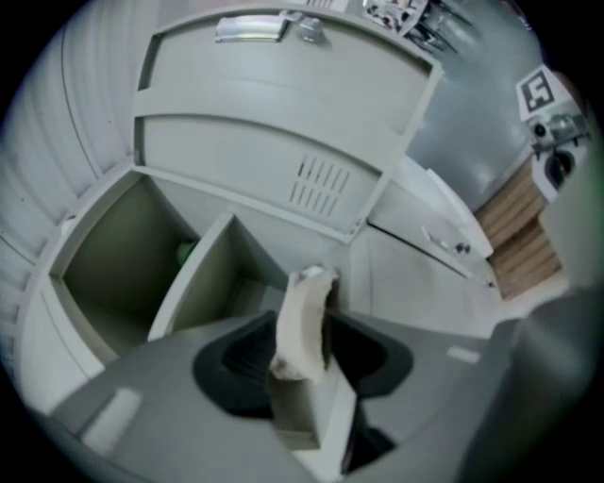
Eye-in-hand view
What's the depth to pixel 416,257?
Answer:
Maybe 223 mm.
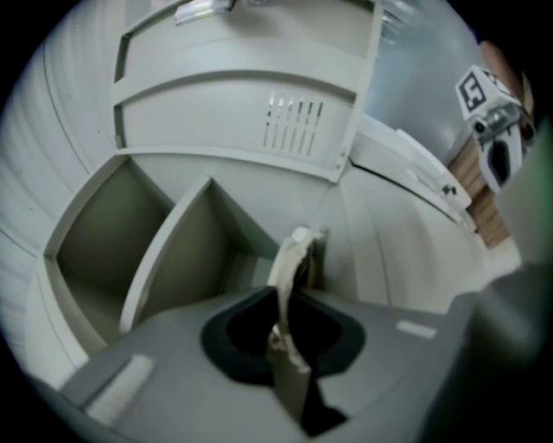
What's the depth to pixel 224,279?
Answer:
Maybe 428 mm.
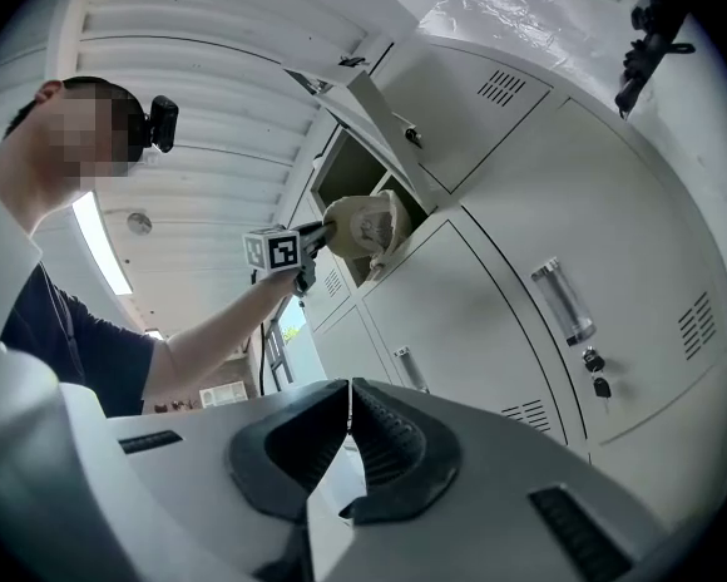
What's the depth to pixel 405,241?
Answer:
Maybe 368 mm.
